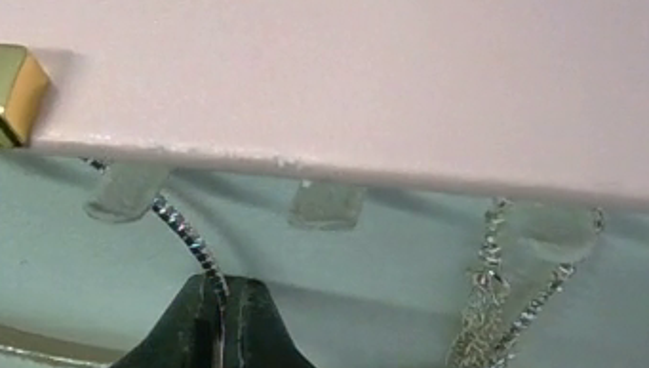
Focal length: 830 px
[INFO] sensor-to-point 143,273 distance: 0.146 m.
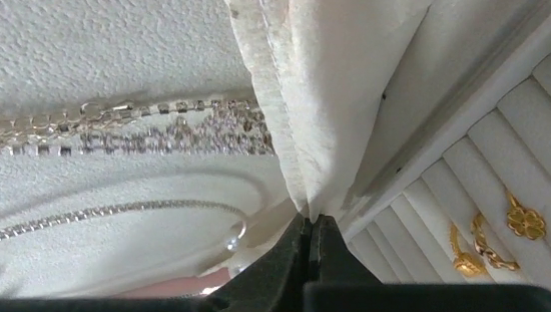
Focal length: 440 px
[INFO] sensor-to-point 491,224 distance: 0.119 m.
